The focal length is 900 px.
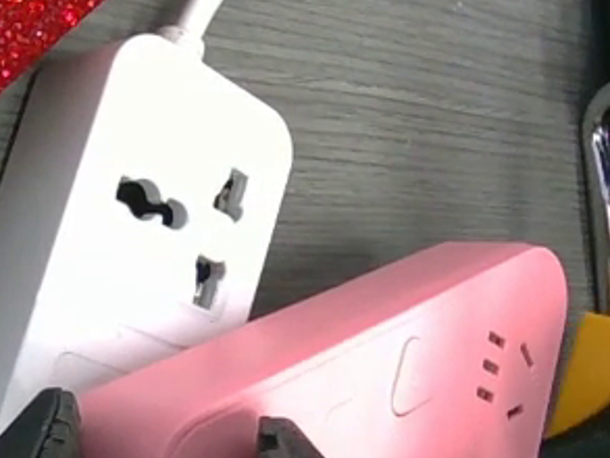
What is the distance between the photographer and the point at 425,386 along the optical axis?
0.185 m

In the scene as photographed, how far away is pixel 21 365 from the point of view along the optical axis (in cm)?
15.4

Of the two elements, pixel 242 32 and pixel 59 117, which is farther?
pixel 242 32

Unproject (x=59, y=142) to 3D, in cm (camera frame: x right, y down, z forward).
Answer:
(-4.7, -1.6, 17.1)

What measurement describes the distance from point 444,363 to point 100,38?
10.3 centimetres

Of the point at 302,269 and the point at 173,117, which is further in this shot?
the point at 302,269

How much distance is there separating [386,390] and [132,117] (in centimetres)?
7.1

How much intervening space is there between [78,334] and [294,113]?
102 mm

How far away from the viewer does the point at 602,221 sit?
32.5 cm

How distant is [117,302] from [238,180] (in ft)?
0.123

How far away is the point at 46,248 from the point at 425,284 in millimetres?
82

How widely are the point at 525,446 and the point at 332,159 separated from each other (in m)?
0.090

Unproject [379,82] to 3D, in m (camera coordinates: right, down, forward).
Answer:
(0.020, -0.040, 0.263)

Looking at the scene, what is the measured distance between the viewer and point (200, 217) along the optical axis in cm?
17.9

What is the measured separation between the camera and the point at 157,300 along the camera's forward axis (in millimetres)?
172

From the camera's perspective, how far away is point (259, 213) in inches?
7.46

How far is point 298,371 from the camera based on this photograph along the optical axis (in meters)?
0.157

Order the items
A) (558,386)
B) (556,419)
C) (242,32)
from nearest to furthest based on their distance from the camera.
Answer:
1. (242,32)
2. (556,419)
3. (558,386)

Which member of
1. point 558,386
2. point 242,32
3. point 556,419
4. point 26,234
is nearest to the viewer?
point 26,234

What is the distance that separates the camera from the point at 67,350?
6.25 inches

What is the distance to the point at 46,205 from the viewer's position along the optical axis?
16.5cm

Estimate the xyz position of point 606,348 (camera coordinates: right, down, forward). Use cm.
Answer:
(8.9, 3.6, 27.7)

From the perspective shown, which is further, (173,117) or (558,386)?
(558,386)
